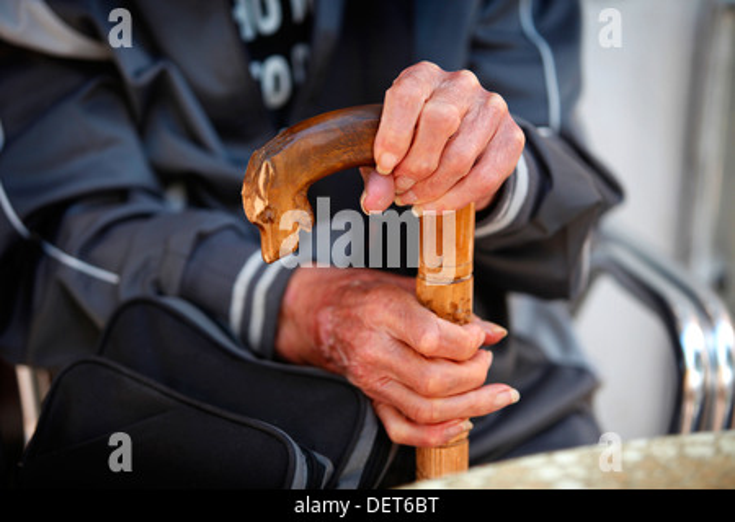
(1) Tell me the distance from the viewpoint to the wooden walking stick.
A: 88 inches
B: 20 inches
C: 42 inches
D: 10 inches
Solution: B
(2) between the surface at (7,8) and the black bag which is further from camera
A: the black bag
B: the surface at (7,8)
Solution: B
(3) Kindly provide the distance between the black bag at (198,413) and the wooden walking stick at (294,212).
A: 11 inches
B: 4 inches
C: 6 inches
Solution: C
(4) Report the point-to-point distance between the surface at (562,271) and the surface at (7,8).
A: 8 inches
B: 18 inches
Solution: B
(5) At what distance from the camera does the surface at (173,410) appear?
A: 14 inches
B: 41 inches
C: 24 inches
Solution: C
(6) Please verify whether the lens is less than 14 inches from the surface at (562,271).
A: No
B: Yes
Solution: A
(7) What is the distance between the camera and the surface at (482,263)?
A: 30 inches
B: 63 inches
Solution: A
